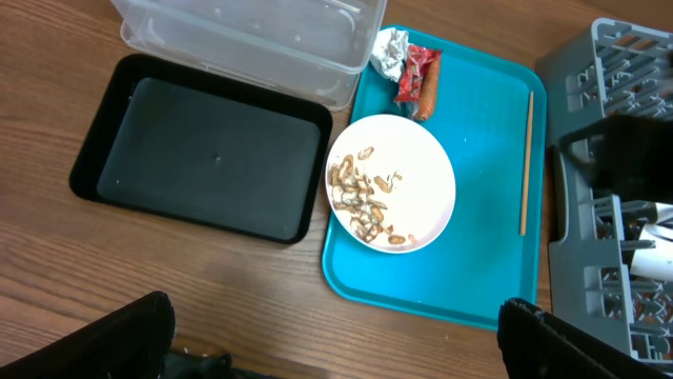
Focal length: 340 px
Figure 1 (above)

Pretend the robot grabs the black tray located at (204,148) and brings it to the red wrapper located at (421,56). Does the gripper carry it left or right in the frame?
right

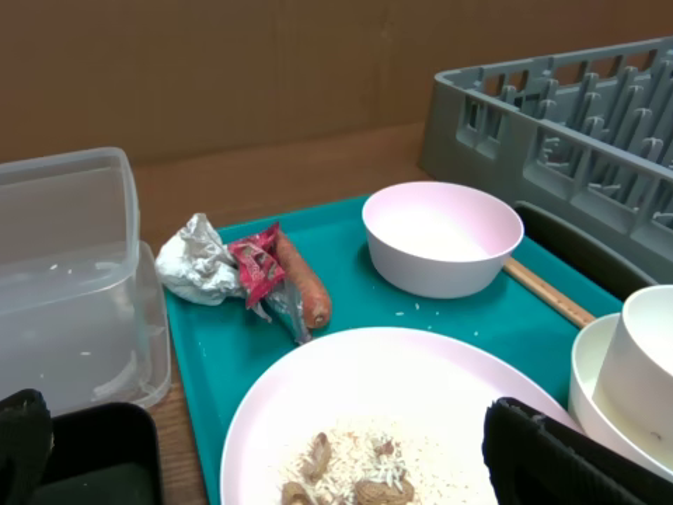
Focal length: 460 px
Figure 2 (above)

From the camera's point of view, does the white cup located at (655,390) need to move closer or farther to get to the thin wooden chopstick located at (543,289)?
farther

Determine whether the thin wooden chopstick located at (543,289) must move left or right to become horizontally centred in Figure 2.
left

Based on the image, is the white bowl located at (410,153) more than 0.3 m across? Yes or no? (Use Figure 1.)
no

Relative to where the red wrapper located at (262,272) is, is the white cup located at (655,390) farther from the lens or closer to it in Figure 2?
closer

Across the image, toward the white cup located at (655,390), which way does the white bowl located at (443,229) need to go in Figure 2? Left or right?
right

